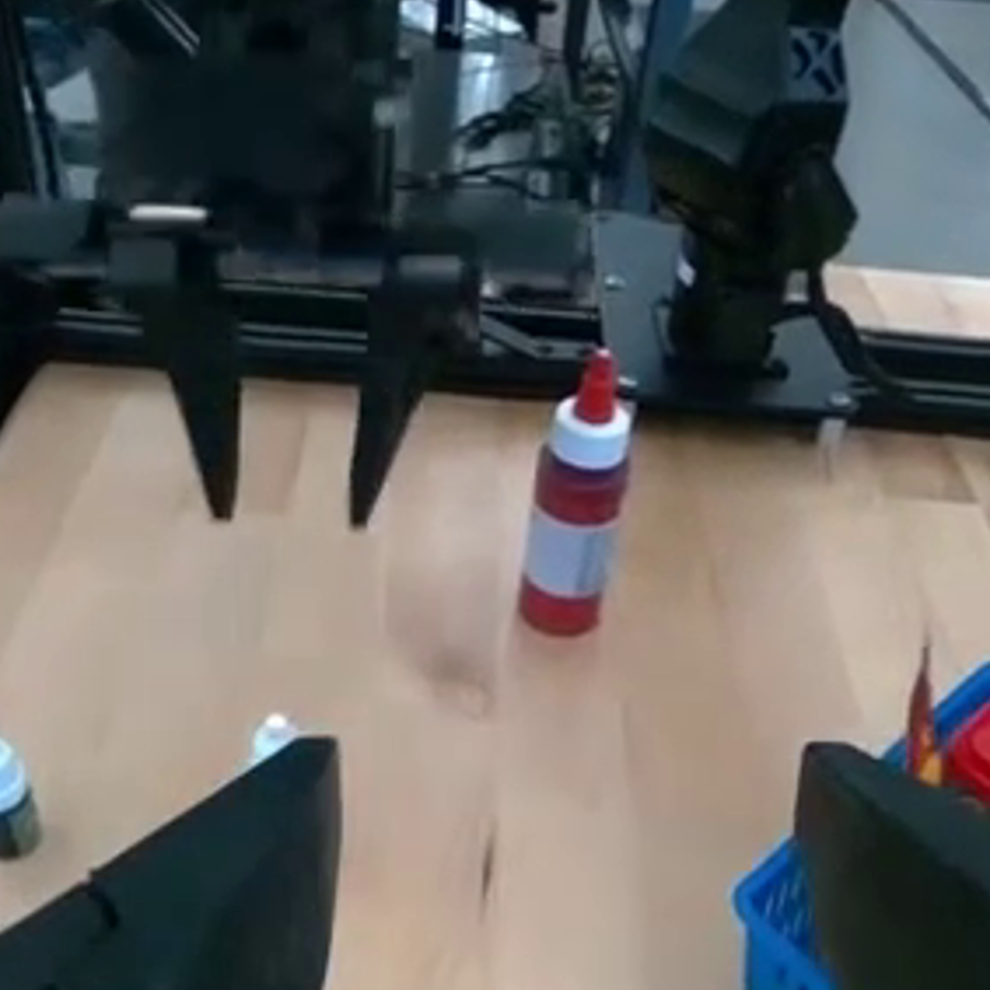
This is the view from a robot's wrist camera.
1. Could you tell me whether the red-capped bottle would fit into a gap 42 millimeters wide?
yes
